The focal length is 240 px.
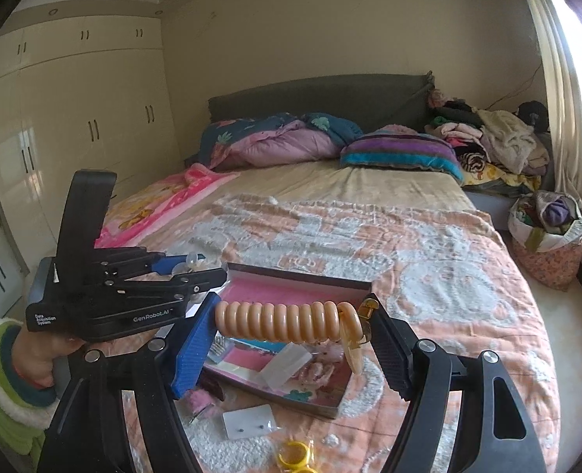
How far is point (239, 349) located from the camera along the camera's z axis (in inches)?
13.23

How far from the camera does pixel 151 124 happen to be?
2244mm

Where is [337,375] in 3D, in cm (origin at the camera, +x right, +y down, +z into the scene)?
(5.7, 16.9, 25.4)

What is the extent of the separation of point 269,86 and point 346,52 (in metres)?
0.819

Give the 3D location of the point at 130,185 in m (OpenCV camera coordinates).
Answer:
(-1.755, -0.559, 2.152)

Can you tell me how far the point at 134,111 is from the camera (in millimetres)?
1987

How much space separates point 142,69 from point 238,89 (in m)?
1.285

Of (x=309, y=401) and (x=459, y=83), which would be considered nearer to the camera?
(x=309, y=401)

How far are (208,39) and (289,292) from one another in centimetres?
288.8

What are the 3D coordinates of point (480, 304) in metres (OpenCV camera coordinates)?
(0.338, 0.121, 0.315)

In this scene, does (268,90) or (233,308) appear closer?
(233,308)

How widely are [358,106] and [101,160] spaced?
97.48 inches

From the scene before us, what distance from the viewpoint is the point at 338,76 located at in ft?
5.831

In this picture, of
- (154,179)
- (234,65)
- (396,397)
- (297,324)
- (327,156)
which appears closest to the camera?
(297,324)

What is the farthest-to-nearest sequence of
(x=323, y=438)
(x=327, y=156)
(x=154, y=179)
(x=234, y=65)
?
1. (x=154, y=179)
2. (x=234, y=65)
3. (x=327, y=156)
4. (x=323, y=438)

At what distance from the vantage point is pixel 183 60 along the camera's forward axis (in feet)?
6.829

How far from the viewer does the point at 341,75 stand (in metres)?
1.777

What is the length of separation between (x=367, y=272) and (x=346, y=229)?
191mm

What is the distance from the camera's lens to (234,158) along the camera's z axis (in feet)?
4.534

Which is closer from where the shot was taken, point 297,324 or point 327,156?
point 297,324

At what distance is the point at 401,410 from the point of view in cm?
21.2

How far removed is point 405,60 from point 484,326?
7.147ft

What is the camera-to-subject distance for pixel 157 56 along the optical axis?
6.567ft
